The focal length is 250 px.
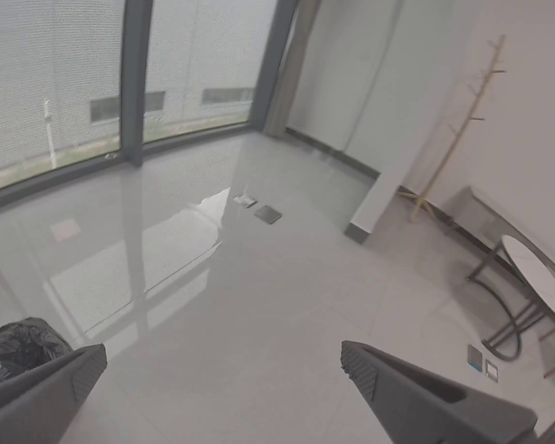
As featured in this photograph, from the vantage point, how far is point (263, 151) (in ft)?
7.06

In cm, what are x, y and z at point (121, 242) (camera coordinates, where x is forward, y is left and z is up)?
(94.4, 66.5, -9.1)

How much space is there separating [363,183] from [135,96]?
6.553ft

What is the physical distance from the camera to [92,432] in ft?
1.40

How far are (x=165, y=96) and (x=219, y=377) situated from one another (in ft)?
5.44

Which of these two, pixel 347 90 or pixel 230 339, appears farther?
pixel 347 90

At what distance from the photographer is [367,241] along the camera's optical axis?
1606 mm

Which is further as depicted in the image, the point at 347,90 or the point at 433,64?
the point at 347,90

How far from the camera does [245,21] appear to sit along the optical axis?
169.8 cm

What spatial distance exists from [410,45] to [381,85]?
17.46 inches

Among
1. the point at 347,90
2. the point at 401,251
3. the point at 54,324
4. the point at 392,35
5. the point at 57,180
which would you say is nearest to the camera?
the point at 54,324

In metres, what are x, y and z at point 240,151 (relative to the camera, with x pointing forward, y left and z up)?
(2.013, 0.291, 0.581)

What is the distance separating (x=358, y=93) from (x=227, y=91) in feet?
4.03

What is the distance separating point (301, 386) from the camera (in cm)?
77.4

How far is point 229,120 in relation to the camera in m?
2.27

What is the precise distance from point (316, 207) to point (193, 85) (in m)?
1.25

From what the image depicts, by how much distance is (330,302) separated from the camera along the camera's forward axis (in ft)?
3.66

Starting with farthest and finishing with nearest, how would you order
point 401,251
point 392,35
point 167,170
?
point 392,35
point 401,251
point 167,170

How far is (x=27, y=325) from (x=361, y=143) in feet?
8.95

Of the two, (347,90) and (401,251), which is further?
(347,90)

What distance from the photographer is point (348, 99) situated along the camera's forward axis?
2.32 m

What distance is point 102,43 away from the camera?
932 millimetres

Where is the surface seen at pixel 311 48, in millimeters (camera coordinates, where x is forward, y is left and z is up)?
(2217, -396, 1689)
